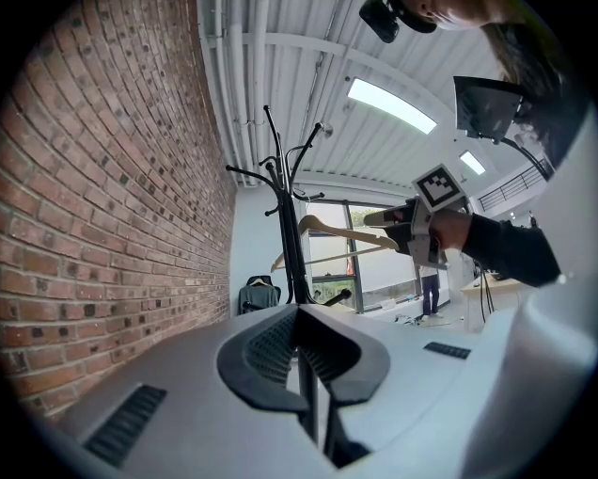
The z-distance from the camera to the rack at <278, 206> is 0.4 meters.
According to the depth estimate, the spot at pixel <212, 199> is 1.2 meters from the camera.
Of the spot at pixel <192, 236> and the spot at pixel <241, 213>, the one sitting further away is the spot at pixel <241, 213>.
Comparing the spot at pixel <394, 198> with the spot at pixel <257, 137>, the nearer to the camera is the spot at pixel <257, 137>.
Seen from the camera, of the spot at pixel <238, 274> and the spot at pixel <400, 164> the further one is the spot at pixel <400, 164>.
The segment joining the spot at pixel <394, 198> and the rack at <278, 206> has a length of 3.5 meters.
